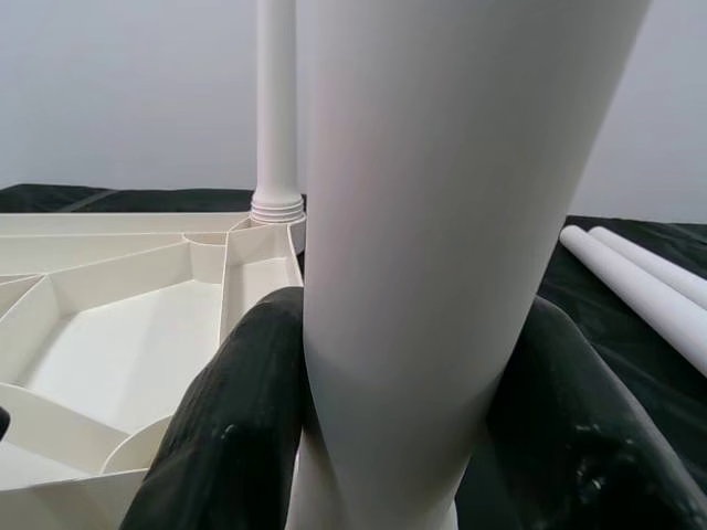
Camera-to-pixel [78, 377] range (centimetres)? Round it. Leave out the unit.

26

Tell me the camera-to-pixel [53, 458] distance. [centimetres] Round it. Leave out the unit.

20

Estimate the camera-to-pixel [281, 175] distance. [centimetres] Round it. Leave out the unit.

39

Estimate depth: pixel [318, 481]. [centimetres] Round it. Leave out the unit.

8

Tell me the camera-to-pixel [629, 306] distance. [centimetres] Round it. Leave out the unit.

35

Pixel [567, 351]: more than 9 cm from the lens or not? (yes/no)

No.

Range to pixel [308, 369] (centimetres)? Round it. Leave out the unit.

7

